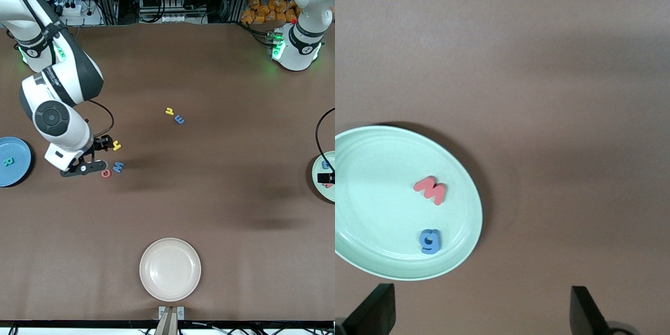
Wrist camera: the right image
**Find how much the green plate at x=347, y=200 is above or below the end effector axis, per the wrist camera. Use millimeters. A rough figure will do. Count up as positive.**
31

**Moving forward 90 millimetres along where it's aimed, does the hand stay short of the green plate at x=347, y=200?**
Yes

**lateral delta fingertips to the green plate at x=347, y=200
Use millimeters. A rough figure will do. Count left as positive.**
173

